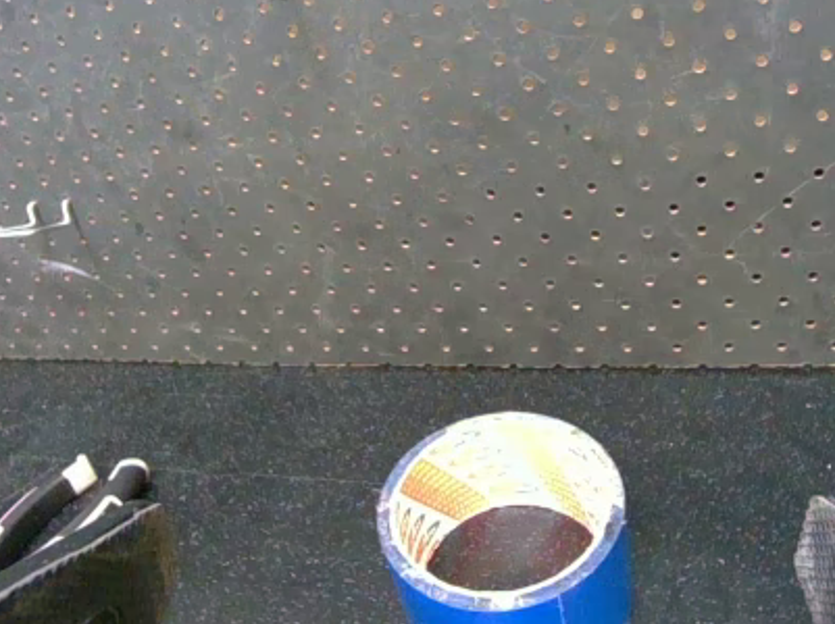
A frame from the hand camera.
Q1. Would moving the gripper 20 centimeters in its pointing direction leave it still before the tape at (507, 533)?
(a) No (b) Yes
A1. a

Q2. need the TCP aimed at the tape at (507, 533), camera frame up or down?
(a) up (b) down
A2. b

